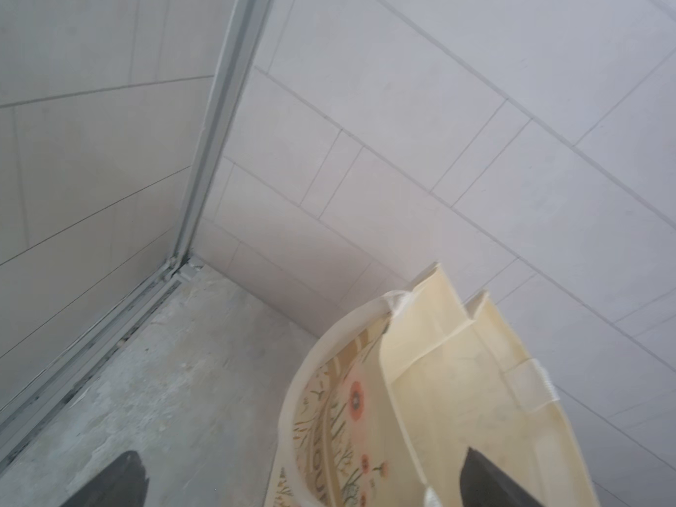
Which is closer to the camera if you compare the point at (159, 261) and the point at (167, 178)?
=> The point at (167, 178).
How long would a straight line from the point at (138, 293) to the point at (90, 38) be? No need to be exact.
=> ~36 centimetres.
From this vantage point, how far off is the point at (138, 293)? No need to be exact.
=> ~49 centimetres.
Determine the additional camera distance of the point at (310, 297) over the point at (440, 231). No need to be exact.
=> ~10 centimetres.
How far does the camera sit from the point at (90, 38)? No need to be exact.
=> ~24 centimetres.
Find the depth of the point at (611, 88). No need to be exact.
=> ~40 centimetres.
